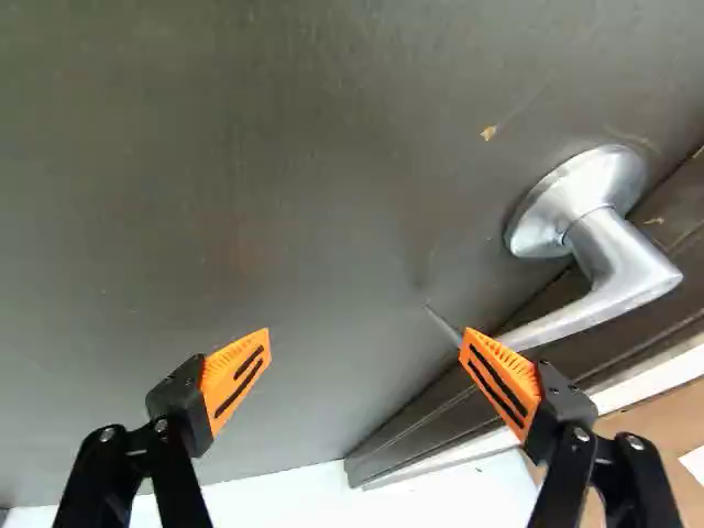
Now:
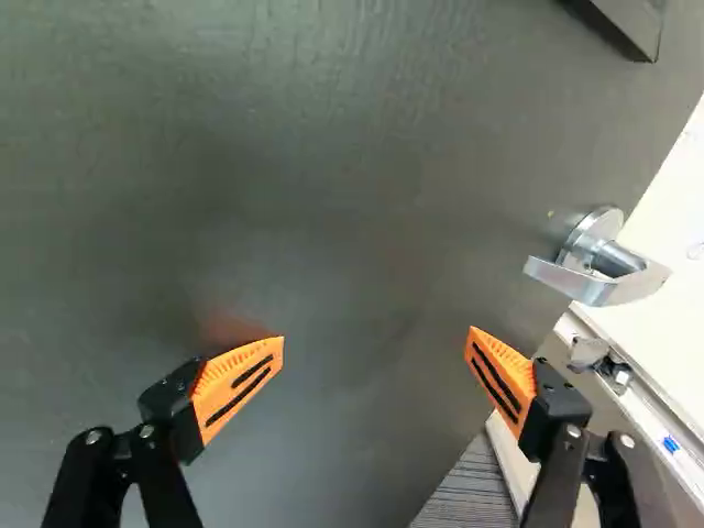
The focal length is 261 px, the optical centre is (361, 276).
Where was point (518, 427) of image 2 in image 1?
on the gripper
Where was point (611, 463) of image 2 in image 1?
on the gripper
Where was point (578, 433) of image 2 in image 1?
on the gripper
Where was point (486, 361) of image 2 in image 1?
on the gripper
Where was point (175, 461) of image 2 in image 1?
on the gripper
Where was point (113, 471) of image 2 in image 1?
on the gripper
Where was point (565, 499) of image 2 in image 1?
on the gripper
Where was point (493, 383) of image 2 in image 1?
on the gripper
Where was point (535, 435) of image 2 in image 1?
on the gripper
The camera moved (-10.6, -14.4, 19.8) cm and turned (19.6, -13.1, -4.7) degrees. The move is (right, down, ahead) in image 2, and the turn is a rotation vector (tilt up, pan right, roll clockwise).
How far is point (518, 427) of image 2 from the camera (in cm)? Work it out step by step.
In image 1: it moves with the camera, so can't triangulate
Depth ≈ 12.3 cm
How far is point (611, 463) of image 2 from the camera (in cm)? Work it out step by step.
In image 1: it moves with the camera, so can't triangulate
Depth ≈ 9.6 cm
